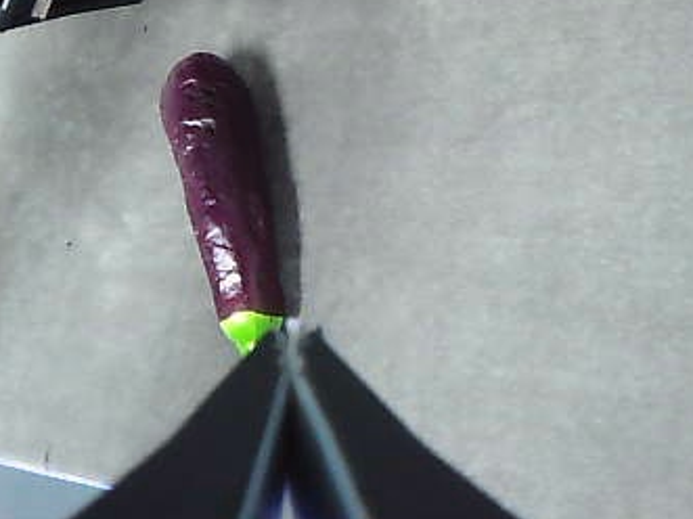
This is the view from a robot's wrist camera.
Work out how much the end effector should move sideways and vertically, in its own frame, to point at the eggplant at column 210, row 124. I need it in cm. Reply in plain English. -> The in-plane displacement from the gripper axis to the eggplant at column 210, row 124 amounts to 4.3 centimetres to the left and 7.4 centimetres down.
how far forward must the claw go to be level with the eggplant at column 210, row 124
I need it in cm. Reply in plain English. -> The approach depth from the fingertips to the eggplant at column 210, row 124 is about 32.3 centimetres.
